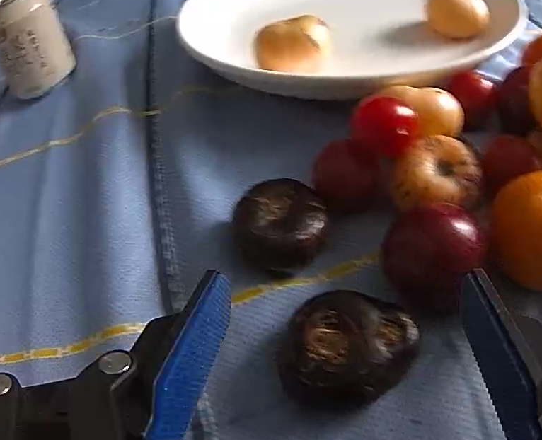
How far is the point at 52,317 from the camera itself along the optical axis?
0.595 feet

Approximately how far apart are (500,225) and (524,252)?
0.015m

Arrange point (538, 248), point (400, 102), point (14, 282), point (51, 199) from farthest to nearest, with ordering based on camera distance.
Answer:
point (51, 199) > point (14, 282) > point (400, 102) > point (538, 248)

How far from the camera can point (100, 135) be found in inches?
10.48

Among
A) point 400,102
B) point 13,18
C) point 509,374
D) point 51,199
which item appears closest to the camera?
point 509,374

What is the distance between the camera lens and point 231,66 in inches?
8.90

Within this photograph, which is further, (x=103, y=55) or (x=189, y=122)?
(x=103, y=55)

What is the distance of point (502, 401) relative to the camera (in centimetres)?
7.6

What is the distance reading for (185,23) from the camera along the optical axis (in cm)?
28.1

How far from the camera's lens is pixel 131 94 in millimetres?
293

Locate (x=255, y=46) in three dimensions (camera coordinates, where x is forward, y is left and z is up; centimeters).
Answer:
(23.6, 1.1, 9.9)

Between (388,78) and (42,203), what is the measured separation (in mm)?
208

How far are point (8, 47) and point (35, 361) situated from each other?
0.246m

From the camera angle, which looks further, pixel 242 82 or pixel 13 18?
pixel 13 18

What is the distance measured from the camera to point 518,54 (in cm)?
25.9

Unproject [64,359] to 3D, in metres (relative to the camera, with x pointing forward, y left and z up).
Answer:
(0.166, 0.090, -0.062)

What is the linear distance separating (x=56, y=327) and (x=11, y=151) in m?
0.166

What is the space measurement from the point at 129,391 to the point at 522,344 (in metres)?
0.079

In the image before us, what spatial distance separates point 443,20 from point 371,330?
9.00 inches

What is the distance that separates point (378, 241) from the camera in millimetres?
182

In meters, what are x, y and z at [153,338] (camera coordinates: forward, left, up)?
(0.095, 0.028, -0.027)

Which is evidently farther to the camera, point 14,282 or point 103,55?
point 103,55

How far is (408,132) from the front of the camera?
16.6 centimetres
